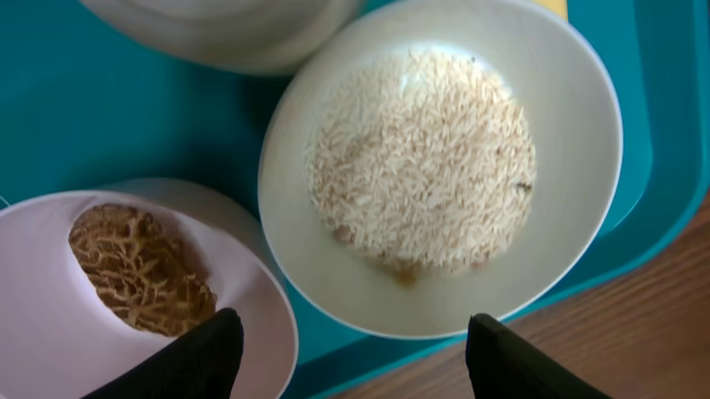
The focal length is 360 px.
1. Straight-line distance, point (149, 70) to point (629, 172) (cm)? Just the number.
21.8
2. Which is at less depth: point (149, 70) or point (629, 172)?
point (149, 70)
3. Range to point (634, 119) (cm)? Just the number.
16.1
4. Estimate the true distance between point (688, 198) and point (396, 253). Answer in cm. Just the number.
13.9
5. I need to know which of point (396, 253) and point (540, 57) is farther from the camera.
point (396, 253)
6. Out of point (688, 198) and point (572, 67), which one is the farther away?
point (688, 198)
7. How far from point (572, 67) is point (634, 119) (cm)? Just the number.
7.9
